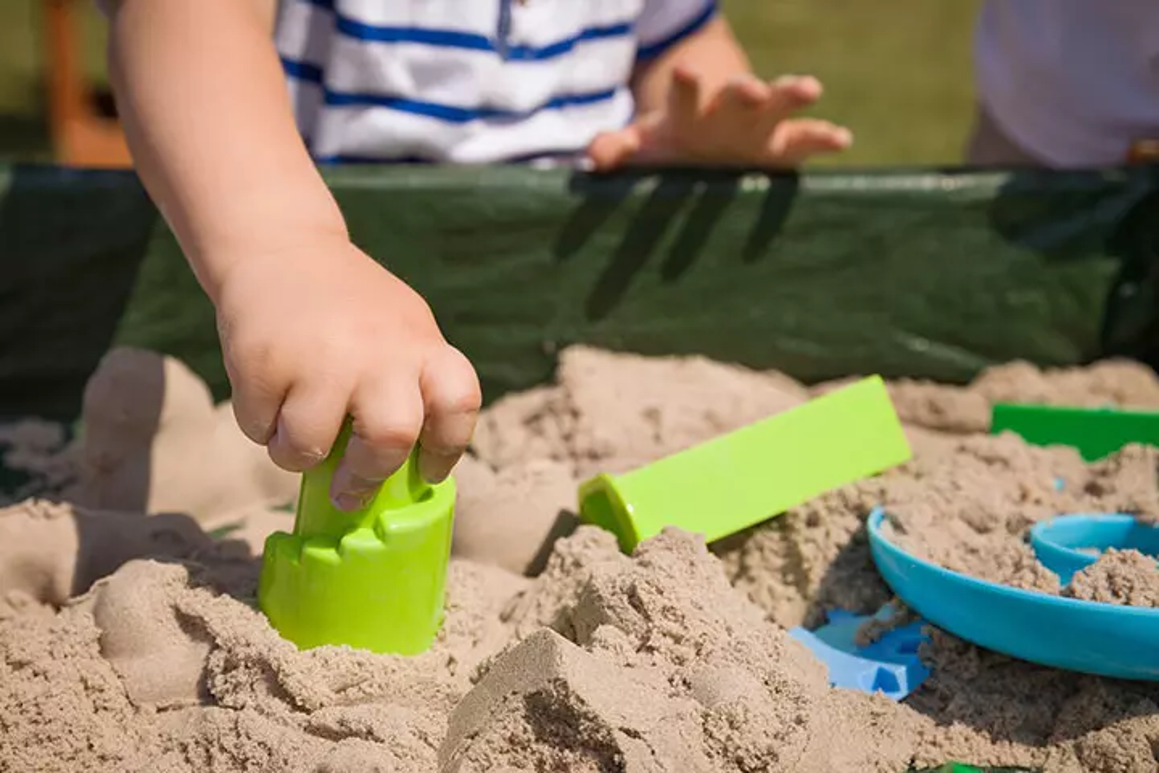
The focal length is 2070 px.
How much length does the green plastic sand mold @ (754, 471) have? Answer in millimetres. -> 99 mm
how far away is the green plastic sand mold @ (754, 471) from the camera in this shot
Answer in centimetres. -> 62.1 cm
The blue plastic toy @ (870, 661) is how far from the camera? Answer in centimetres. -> 57.0 cm
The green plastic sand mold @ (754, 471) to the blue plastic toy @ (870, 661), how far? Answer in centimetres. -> 7.7 cm
